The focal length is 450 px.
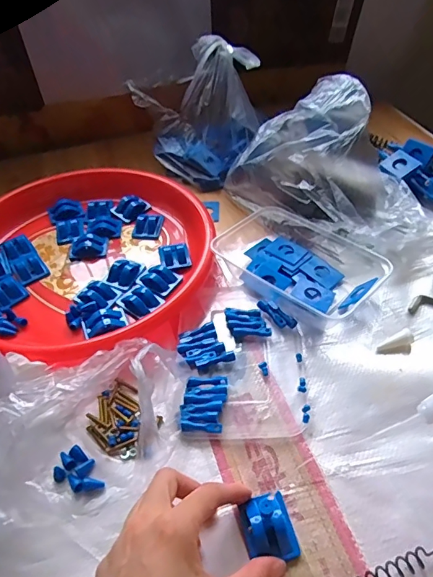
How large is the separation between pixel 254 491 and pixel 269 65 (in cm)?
67.1

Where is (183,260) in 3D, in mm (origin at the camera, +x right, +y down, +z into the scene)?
(-38, -32, 512)

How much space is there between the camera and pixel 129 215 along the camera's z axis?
1.914ft

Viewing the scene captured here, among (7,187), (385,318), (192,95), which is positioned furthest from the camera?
(7,187)

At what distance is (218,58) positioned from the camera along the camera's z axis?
0.57 metres

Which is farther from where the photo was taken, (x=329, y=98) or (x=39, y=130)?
(x=39, y=130)

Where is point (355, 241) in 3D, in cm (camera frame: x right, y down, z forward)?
(15.3, -5.2, 49.2)

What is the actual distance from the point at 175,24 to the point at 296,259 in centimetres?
44.0

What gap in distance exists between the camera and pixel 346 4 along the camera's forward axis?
68.8cm

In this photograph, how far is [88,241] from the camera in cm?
53.5

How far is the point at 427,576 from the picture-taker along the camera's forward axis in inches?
11.77

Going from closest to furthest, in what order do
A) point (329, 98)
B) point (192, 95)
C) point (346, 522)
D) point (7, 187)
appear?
point (346, 522) → point (329, 98) → point (192, 95) → point (7, 187)

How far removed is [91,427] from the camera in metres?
0.38

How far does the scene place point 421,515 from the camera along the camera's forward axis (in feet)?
1.07

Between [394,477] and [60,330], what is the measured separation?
32.9 cm

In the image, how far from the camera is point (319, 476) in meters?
0.35

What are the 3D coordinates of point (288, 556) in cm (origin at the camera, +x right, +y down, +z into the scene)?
(4.9, 18.2, 30.8)

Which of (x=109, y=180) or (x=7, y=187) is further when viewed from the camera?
(x=7, y=187)

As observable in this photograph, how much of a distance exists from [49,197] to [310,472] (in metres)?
0.46

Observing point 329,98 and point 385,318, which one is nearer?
point 385,318

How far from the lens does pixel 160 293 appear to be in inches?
18.81

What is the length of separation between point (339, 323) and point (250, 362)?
0.10 m

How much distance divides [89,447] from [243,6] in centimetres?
66.2
